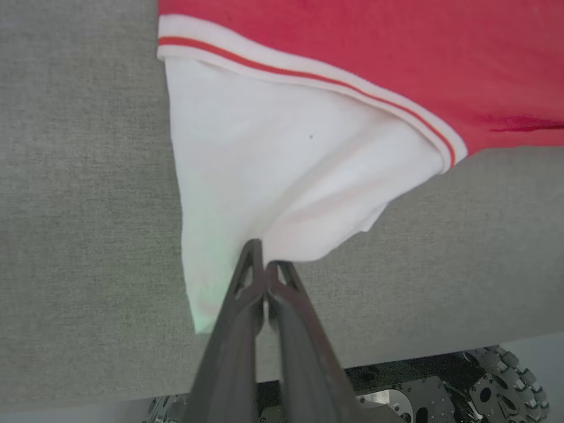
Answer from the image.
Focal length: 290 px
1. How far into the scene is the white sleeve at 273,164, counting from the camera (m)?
0.137 m.
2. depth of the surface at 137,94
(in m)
0.125 m.
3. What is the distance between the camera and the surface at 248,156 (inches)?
5.3 in.
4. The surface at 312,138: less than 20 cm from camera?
Yep.
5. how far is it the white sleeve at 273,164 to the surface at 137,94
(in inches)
2.8 in.
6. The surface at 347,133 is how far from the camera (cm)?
14.8 cm.
